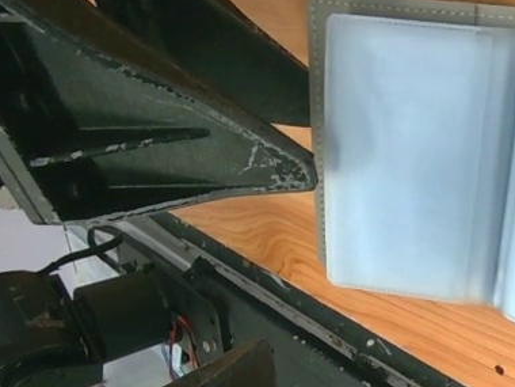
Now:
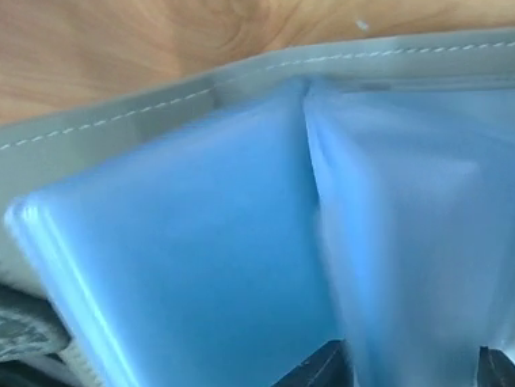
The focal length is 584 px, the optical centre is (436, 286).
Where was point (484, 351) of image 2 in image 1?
moved
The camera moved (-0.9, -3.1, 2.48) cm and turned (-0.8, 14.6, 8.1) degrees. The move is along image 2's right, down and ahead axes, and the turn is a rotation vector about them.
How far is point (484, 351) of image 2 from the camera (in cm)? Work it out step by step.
In image 1: it moved, so can't triangulate
Depth by eye ≈ 13.6 cm
